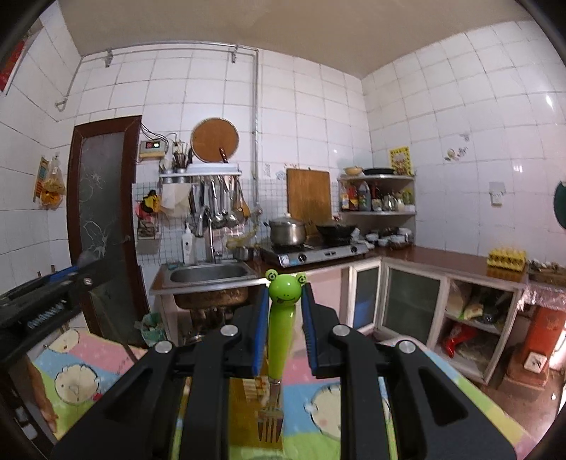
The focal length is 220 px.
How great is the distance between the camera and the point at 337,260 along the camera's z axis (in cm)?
141.3

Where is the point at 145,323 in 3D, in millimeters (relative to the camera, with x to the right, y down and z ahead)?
(-951, 626, 1190)

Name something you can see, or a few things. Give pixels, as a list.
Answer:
- yellow basket [244, 417]
- green frog-head plastic-handled fork [279, 339]

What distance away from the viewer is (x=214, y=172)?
1.466 metres

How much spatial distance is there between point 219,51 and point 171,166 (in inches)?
47.20

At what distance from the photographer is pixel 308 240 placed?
5.387 ft

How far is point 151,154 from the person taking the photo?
1.275 metres

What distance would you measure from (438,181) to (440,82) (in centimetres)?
95.9

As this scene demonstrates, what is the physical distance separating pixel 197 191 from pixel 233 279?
2.349 feet

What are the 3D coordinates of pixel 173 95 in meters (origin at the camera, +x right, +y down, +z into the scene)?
(-0.877, -1.084, 1.315)

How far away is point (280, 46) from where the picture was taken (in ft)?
5.048

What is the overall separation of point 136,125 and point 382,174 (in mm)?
2076

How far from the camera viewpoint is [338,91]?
6.462 feet

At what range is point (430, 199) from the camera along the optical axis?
1613mm

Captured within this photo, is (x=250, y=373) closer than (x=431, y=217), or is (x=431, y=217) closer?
(x=250, y=373)

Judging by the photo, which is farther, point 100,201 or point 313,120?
point 313,120

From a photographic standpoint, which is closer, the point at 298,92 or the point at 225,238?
the point at 225,238

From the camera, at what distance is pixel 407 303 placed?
1313mm
